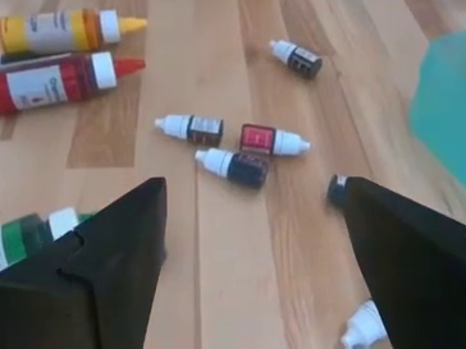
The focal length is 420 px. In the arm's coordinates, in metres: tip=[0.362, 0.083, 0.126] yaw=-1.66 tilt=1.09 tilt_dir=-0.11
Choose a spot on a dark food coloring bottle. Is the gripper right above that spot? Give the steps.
Dark food coloring bottle: pixel (298, 59)
Spot straight below the gripper: (224, 340)
Offset right in the picture ≈ 0.063 m
Offset up in the picture ≈ 0.209 m
Picture right, in the arm's axes = (cos(yaw), sin(yaw)) = (cos(-1.66), sin(-1.66)) = (-0.089, -0.996)
Picture up, in the arm's axes = (-sin(yaw), cos(yaw)) = (0.996, -0.089)
Move = offset right × picture right + offset up × picture up = 0.063 × (-0.089, -0.996) + 0.209 × (0.996, -0.089) = (0.203, -0.081) m
New position = tip + move = (0.362, 0.083) + (0.203, -0.081) = (0.565, 0.002) m
Distance to move = √(0.203² + (-0.081)²) = 0.219 m
Lined up (within 0.02 m)? 0.219 ≥ 0.02, so no
